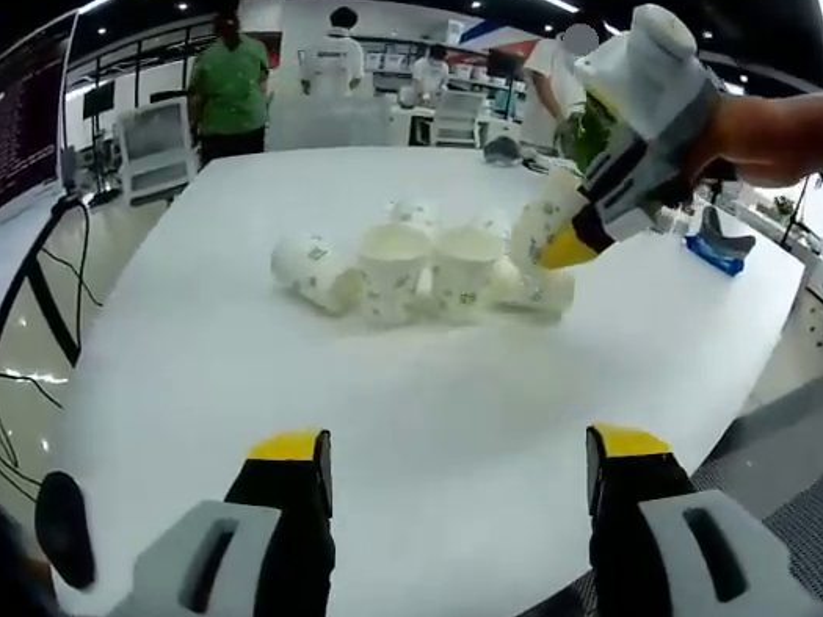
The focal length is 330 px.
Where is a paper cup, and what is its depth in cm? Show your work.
Position in the image: (394, 254)
Endpoints: (373, 321), (403, 224)
Size in pixels = sqrt((403 - 373)^2 + (321 - 224)^2) = 102 px
Actual size: about 10.3 cm
Depth = focal length * actual size / size in pixels = 330 * 10.3 / 102 = 33.3 cm
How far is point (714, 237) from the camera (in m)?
0.624
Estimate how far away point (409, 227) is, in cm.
33.2
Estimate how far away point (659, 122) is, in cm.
14.3
